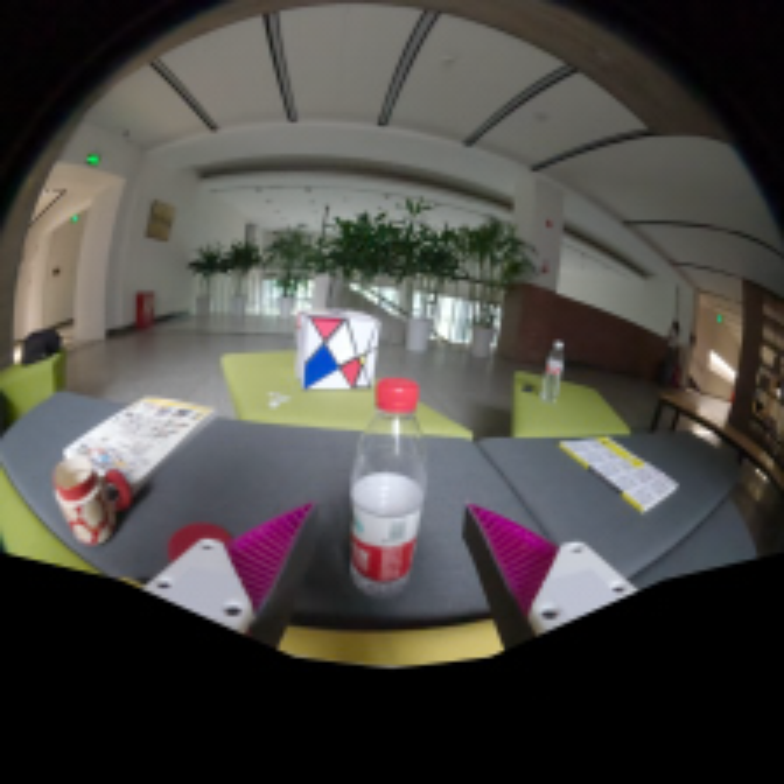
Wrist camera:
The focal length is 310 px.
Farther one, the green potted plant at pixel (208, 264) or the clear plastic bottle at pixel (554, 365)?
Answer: the green potted plant
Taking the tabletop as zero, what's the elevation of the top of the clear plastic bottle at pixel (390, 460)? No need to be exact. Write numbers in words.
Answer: two hundred twenty-six millimetres
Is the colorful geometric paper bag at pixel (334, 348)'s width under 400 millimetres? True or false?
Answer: true
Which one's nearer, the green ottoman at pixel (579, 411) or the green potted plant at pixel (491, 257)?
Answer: the green ottoman
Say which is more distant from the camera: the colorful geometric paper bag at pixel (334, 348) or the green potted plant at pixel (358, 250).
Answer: the green potted plant
